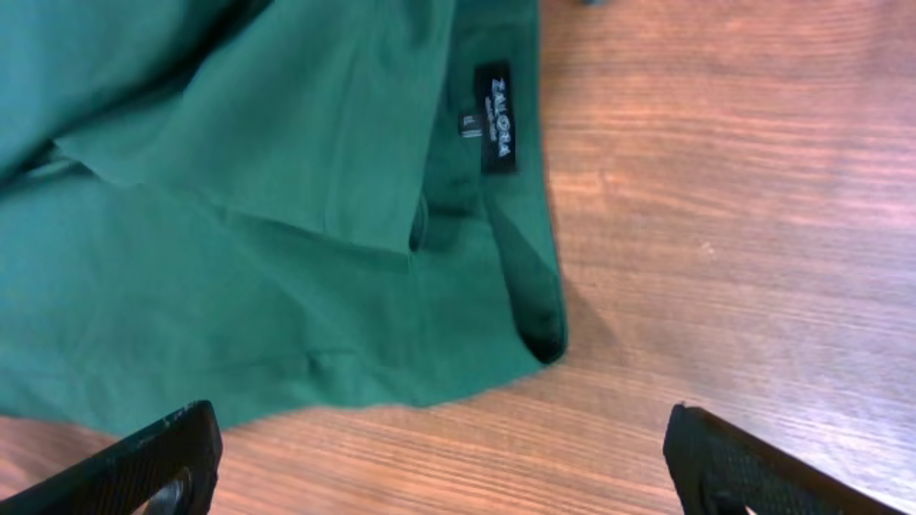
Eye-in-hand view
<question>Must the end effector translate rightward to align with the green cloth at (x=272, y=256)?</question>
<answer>No.</answer>
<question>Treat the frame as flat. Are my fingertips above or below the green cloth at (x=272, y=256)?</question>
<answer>Below.</answer>
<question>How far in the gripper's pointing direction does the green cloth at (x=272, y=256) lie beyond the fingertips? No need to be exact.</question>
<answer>11 cm.</answer>
